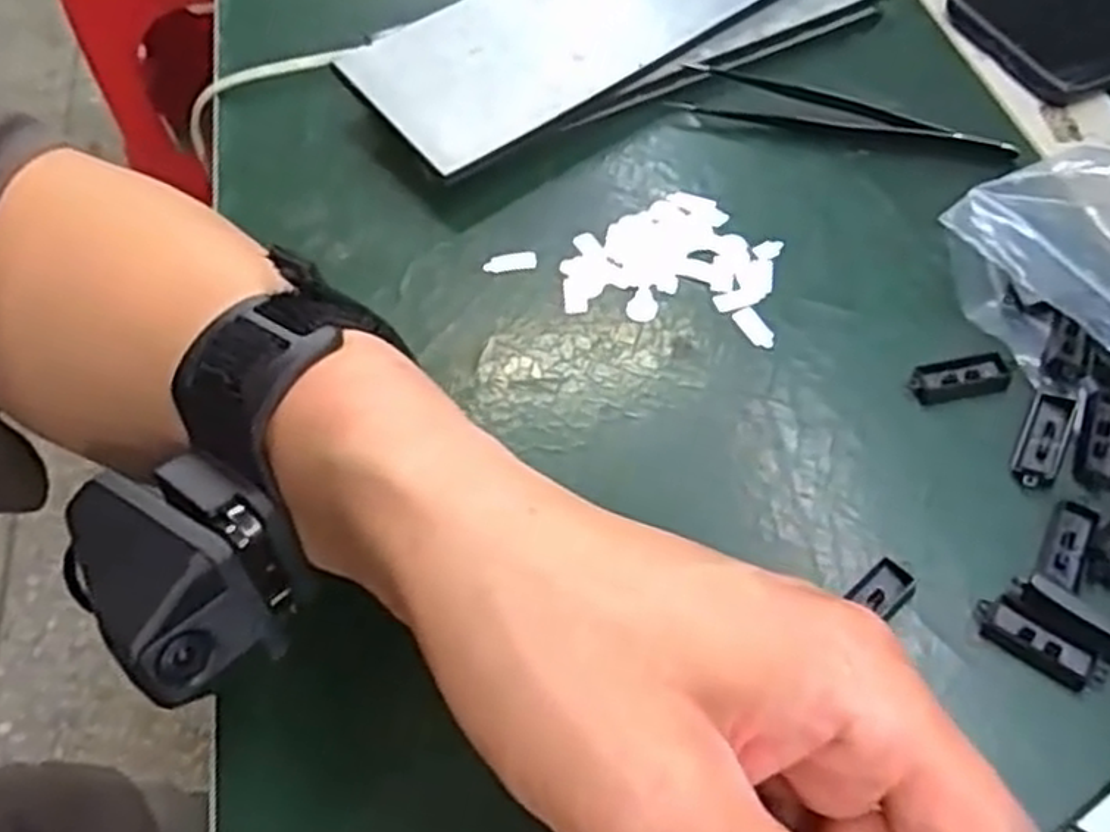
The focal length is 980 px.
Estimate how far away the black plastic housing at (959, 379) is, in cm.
30.1
